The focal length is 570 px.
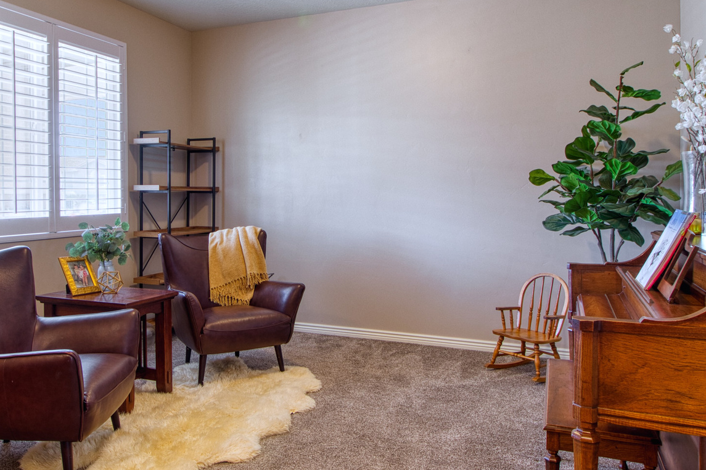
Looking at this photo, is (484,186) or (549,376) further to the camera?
(484,186)

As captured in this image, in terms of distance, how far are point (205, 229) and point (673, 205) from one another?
3.71 metres

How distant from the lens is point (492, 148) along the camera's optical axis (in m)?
4.60

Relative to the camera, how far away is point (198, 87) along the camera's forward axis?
18.0ft

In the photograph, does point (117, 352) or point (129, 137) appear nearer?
point (117, 352)

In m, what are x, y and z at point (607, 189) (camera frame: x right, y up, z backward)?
(1.52, 0.29, -3.66)

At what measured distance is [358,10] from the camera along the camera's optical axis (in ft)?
16.1

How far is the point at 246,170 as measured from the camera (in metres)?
5.39

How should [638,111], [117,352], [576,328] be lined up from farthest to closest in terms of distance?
[638,111] > [117,352] > [576,328]

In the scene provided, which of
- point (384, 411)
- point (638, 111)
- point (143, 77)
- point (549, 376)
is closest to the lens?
point (549, 376)

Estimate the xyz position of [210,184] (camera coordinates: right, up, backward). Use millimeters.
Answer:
(-1410, 501, -5477)

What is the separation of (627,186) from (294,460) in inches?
101

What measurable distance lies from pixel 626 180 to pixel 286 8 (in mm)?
3016

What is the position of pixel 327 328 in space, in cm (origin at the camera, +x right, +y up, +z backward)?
(-26, -82, -519)

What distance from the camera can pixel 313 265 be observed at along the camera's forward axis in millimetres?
5220

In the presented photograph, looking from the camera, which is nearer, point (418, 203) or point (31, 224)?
point (31, 224)

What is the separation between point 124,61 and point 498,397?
12.4ft

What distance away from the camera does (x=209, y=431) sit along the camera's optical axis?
294cm

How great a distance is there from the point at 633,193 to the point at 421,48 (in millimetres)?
2051

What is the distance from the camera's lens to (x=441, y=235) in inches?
188

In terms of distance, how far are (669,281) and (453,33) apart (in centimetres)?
304

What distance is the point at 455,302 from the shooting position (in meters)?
4.77

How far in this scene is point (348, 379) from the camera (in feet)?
12.9
